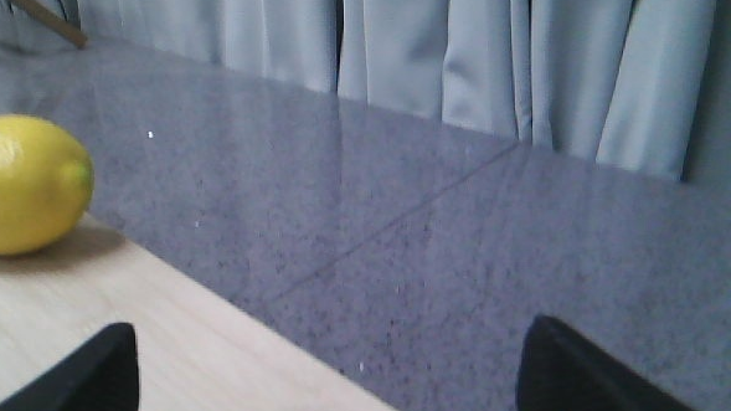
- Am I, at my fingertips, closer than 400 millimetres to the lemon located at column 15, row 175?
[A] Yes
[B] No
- A
